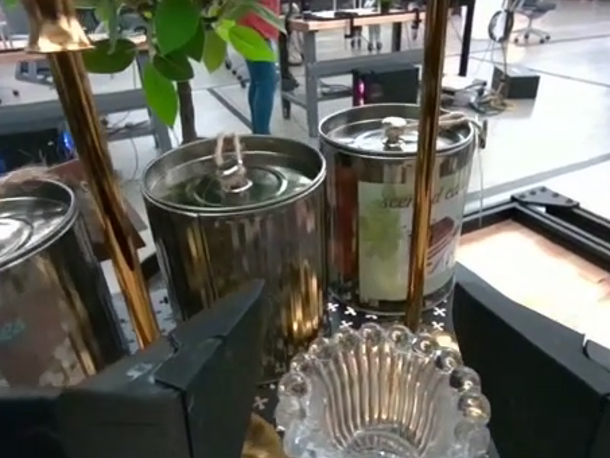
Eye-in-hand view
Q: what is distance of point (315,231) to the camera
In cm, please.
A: around 18.1 centimeters
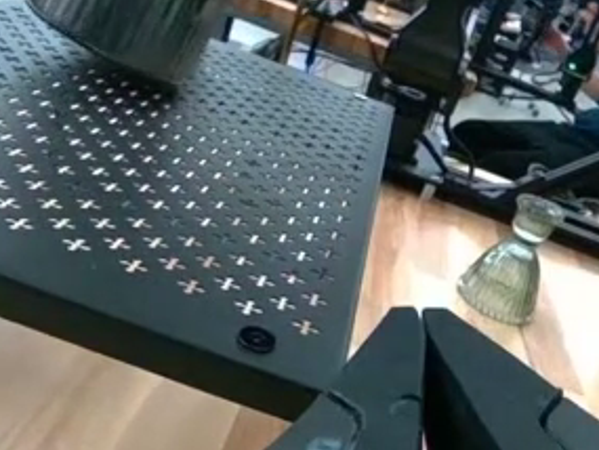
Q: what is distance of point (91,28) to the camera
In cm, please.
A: around 29.2 centimeters
